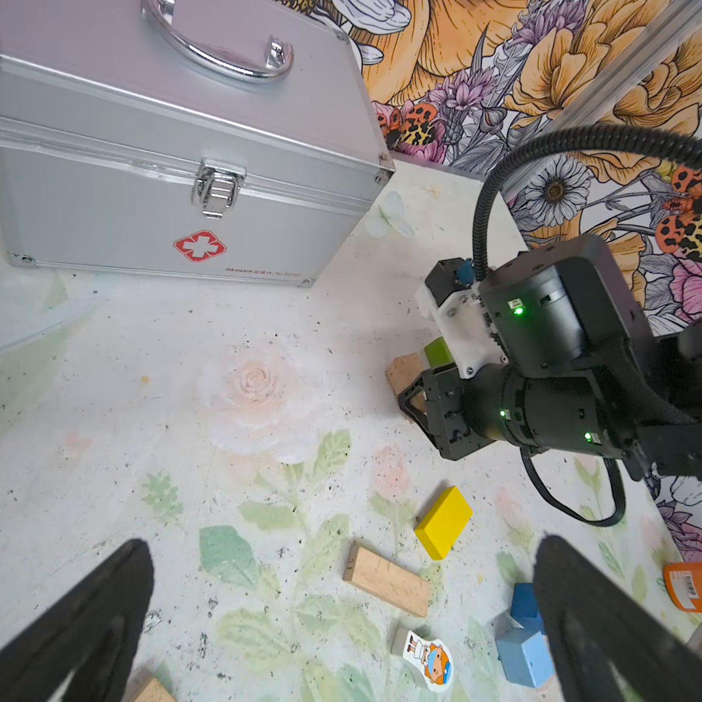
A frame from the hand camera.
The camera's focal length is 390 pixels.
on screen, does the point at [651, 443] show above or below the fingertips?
In the photo, the point at [651, 443] is above the fingertips.
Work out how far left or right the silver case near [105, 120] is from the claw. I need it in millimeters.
My estimate is 130 mm left.
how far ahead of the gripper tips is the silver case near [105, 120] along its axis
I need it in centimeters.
18.4 cm more.
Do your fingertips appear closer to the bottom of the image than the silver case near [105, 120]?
Yes.
